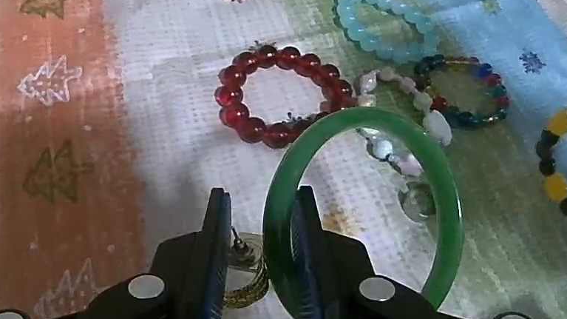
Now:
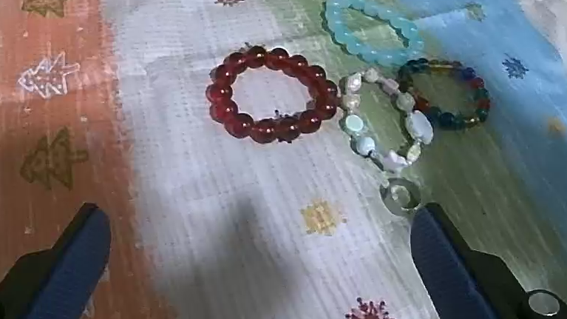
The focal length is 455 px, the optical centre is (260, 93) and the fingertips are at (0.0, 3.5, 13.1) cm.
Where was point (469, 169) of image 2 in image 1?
[489, 171]
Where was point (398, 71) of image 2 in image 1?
[414, 68]
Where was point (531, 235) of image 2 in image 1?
[553, 239]
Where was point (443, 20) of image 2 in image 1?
[459, 13]
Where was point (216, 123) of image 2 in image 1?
[227, 129]
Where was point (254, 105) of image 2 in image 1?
[266, 108]
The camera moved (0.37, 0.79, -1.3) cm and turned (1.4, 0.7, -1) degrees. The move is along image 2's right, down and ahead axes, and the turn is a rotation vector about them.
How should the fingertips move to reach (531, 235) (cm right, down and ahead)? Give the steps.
Match in image 1: (553, 239)
Lens distortion: too large to triangulate
Estimated depth ≈ 22.5 cm
Right of the camera ≈ 16.1 cm
Down from the camera ≈ 8.4 cm
Offset = (right, down, depth) − fingertips = (16.1, 8.4, 22.5) − (0.0, 3.5, 13.1) = (16.1, 4.9, 9.4) cm
Would the fingertips close on that exact spot? no
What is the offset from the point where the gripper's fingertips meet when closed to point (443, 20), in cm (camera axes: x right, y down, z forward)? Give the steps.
Match in image 1: (459, 13)
Lens distortion: too large to triangulate
Estimated depth ≈ 33.2 cm
Right of the camera ≈ 14.4 cm
Down from the camera ≈ -5.7 cm
Offset = (right, down, depth) − fingertips = (14.4, -5.7, 33.2) − (0.0, 3.5, 13.1) = (14.4, -9.2, 20.1) cm
Would the fingertips close on that exact spot? no
